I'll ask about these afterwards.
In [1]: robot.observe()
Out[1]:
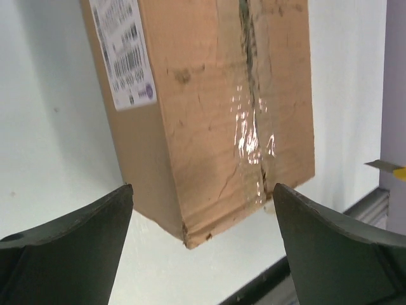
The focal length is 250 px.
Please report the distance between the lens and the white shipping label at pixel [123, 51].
6.4 inches.
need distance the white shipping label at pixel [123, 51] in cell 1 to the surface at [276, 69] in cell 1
4.8 inches.
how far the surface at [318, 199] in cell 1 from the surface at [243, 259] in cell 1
8.5 inches.
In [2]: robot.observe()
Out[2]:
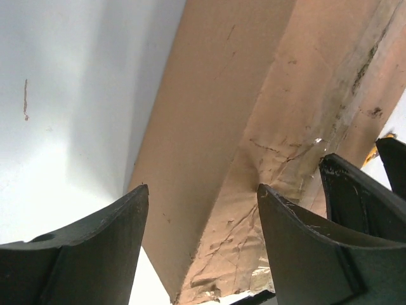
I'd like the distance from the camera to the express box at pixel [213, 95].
5.5 inches.
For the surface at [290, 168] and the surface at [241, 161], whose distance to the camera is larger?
The surface at [290, 168].
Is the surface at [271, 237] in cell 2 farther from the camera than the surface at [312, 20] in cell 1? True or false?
False.
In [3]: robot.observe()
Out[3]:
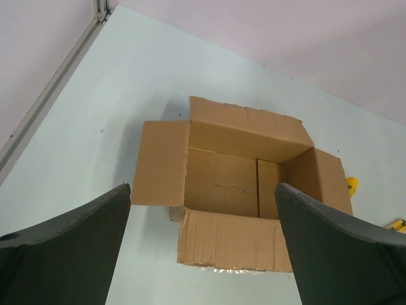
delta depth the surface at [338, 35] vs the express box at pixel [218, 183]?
3.3 inches.
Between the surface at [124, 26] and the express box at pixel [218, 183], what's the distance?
17.9 inches.
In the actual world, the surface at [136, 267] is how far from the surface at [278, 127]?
14.7 inches.
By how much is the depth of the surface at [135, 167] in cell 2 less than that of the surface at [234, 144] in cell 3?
12.3 inches.
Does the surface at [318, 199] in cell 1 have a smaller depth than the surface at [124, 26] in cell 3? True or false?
True.
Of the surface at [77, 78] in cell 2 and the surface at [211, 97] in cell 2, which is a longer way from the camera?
The surface at [77, 78] in cell 2.
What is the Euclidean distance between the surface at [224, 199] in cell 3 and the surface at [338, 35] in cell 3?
19.3 inches.
